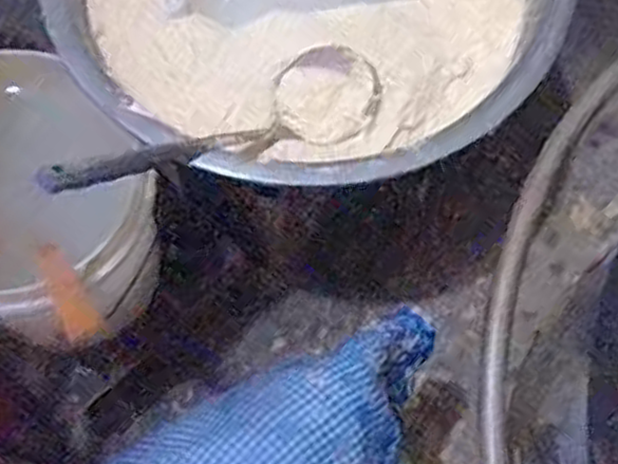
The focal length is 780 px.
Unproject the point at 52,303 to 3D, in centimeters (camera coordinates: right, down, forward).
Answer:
(-24.0, 6.8, 72.0)

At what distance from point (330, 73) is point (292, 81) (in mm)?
41

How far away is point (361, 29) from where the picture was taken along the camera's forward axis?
0.860 m

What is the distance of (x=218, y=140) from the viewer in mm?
759

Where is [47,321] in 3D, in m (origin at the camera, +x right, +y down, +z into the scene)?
(-0.258, 0.089, 0.757)

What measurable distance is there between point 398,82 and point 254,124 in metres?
0.158

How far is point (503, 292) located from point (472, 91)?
0.363 meters

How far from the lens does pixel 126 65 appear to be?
816 mm

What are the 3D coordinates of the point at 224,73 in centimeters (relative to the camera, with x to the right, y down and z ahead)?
(-8.9, -16.4, 83.6)

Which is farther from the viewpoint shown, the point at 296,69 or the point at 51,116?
the point at 296,69

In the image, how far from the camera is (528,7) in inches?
34.05

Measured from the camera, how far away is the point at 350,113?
80.7 centimetres

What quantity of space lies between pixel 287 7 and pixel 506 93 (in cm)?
25.4

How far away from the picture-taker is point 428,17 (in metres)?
0.873

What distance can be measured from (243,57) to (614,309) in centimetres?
47.7

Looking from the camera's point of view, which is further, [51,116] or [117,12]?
[117,12]

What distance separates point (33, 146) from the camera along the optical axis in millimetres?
748

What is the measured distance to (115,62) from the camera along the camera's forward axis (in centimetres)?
81.1

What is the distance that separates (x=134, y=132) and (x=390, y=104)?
259 mm

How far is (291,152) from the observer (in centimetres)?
79.8
